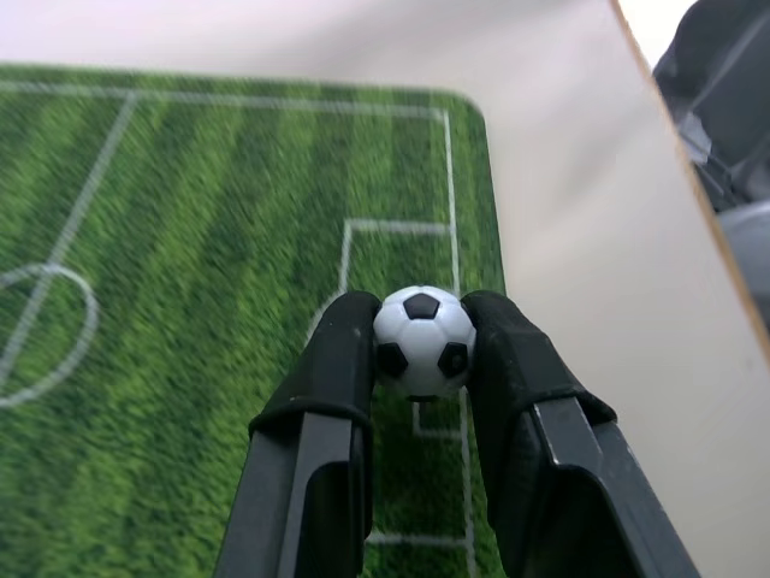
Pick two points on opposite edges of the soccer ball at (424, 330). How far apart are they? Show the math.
Actual size ≈ 2.1 cm
Edge pixels: (420, 286), (432, 397)
Apparent size = √((432 − 420)² + (397 − 286)²) = 112 px
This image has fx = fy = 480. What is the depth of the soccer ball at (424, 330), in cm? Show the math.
Depth = focal length × actual size ÷ apparent size = 480 × 2.1 ÷ 112 = 9.0 cm
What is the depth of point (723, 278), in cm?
13.1
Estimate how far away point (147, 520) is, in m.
0.10
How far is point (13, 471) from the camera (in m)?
0.10
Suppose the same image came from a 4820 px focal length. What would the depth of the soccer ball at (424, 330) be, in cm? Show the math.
Depth = focal length × actual size ÷ apparent size = 4820 × 2.1 ÷ 112 = 90.4 cm
